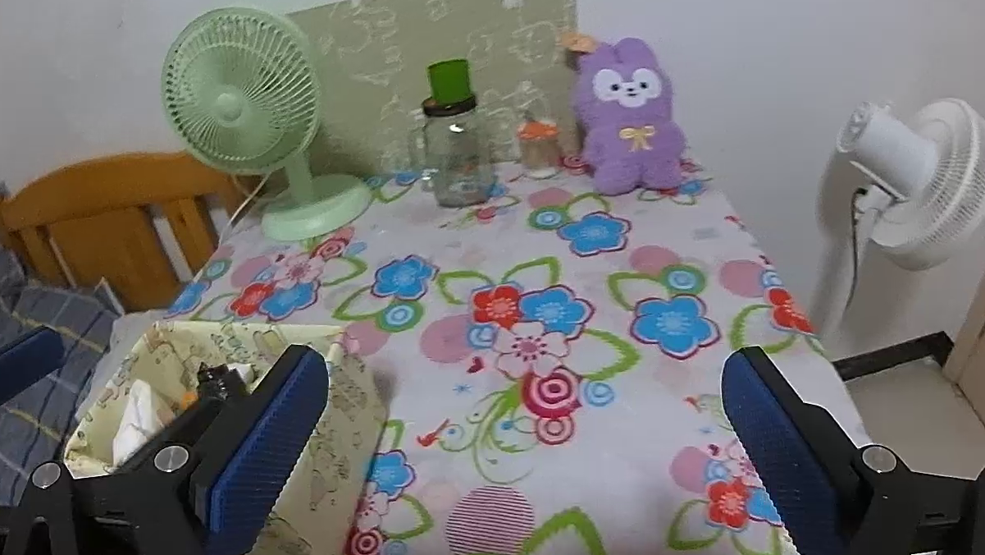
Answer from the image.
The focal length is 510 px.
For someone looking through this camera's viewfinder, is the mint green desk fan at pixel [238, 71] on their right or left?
left
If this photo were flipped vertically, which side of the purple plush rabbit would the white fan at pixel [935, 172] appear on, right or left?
right
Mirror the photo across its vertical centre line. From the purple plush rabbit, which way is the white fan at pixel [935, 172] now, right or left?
left
